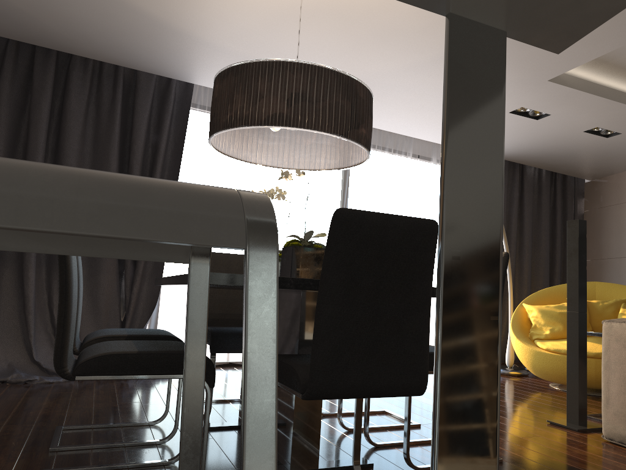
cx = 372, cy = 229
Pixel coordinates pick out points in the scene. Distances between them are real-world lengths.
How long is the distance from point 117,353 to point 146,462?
0.63 meters

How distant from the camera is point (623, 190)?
6893mm

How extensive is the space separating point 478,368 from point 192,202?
288mm

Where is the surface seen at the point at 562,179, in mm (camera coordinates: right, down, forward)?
(2643, -701, 7455)

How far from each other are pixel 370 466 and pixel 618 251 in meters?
5.63

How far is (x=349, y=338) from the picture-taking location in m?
1.61

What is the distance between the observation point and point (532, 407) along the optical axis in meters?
3.82

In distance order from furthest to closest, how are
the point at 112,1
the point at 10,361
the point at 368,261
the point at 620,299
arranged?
1. the point at 620,299
2. the point at 10,361
3. the point at 112,1
4. the point at 368,261

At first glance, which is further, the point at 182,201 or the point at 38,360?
the point at 38,360

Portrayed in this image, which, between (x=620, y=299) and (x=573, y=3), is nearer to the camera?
(x=573, y=3)

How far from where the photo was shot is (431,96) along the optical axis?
4.75 meters

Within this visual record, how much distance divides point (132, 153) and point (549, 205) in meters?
5.26

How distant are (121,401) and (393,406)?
67.8 inches

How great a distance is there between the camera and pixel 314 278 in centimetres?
231

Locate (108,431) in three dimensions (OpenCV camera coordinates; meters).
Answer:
(-1.29, 0.98, 2.63)

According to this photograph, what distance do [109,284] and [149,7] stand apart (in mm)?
2291

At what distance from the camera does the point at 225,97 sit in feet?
7.97

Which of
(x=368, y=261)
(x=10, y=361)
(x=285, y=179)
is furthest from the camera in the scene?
(x=10, y=361)

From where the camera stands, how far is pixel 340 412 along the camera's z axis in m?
2.85

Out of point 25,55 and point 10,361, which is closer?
point 10,361

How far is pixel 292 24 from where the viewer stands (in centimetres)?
361

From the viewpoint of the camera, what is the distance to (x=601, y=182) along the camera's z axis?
7286 millimetres

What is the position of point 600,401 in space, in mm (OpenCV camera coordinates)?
(1806, 1355, 4254)
